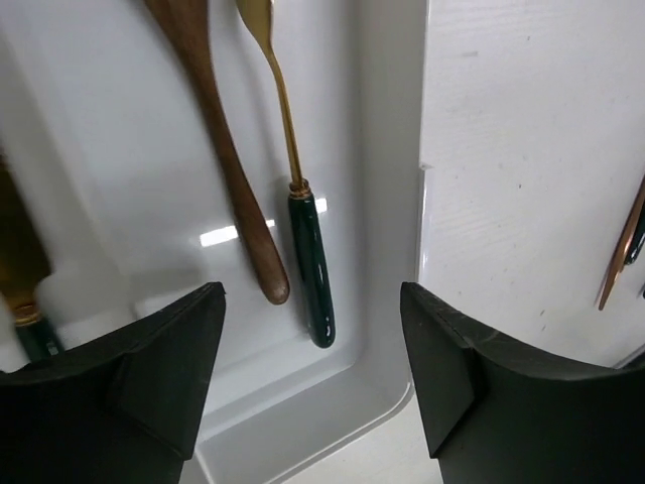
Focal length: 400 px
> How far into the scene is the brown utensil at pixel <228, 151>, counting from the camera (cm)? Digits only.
13.3
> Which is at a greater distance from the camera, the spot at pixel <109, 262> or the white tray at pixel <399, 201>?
white tray at pixel <399, 201>
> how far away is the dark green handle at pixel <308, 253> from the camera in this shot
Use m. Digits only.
0.162
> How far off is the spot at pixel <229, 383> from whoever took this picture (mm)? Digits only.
188
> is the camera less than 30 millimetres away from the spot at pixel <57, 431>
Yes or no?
No.
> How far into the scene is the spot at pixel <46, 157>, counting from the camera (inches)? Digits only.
4.4
